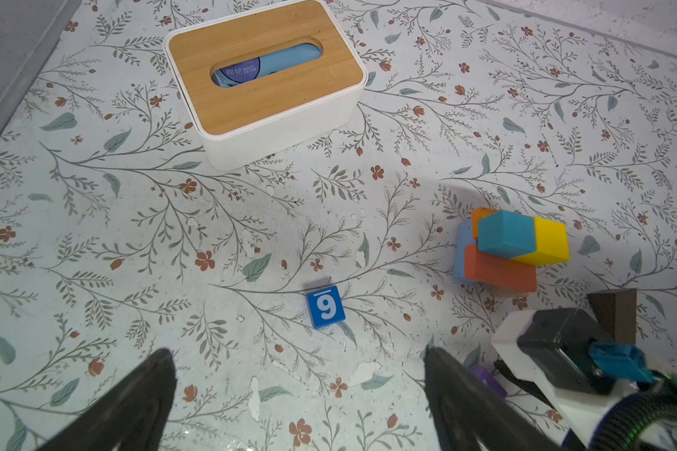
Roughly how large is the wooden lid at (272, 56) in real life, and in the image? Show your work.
Real span ≈ 16.8 cm
Endpoints: (185, 89), (339, 32)
Apparent span = √((339 - 185)² + (89 - 32)²) = 164 px
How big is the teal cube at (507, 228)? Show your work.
Real span ≈ 4.0 cm
Endpoints: (507, 211), (507, 258)
Apparent span = 258 - 211 = 47 px
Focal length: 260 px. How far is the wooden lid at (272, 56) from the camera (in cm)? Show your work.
Distance from the camera = focal length × real span / apparent span = 260 × 16.8 / 164 = 26.6 cm
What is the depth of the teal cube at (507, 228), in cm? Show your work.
Distance from the camera = focal length × real span / apparent span = 260 × 4.0 / 47 = 22.1 cm
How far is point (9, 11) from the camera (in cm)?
32.0
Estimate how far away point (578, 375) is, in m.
0.140
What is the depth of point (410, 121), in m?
0.334
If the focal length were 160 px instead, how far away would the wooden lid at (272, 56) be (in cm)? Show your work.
Distance from the camera = focal length × real span / apparent span = 160 × 16.8 / 164 = 16.4 cm
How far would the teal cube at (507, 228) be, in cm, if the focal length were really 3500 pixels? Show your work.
Distance from the camera = focal length × real span / apparent span = 3500 × 4.0 / 47 = 297.9 cm
